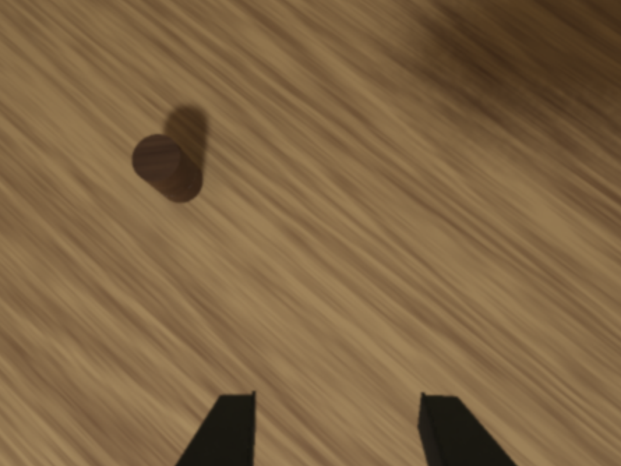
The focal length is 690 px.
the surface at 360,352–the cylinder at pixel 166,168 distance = 4.7 inches.
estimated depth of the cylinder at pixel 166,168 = 11.8 inches.
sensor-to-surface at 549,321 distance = 12.2 inches.
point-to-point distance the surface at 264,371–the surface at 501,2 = 8.4 inches.
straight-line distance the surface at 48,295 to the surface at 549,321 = 9.3 inches.
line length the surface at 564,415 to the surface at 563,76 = 6.2 inches.
